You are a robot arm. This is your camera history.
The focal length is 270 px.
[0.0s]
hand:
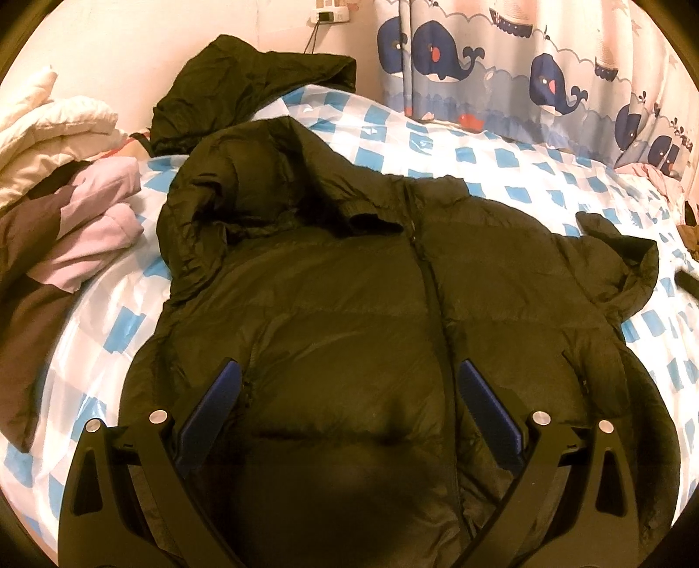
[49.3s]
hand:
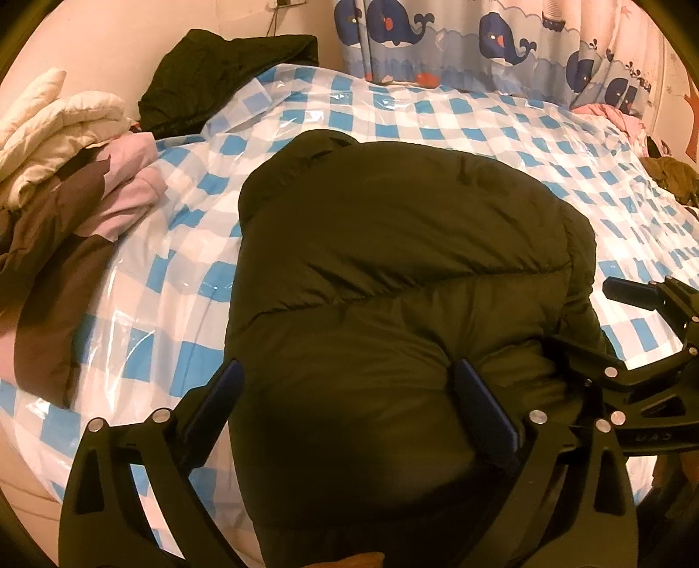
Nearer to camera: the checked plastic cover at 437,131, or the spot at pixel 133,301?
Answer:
spot at pixel 133,301
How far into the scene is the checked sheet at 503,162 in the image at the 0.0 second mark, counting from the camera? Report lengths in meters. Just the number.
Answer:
0.505
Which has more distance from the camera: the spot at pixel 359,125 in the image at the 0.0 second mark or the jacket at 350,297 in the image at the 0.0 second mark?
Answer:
spot at pixel 359,125 in the image at the 0.0 second mark
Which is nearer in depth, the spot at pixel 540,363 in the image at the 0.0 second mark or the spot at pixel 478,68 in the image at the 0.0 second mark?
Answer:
spot at pixel 540,363 in the image at the 0.0 second mark
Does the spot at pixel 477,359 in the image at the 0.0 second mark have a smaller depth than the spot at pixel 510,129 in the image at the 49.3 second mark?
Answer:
Yes.
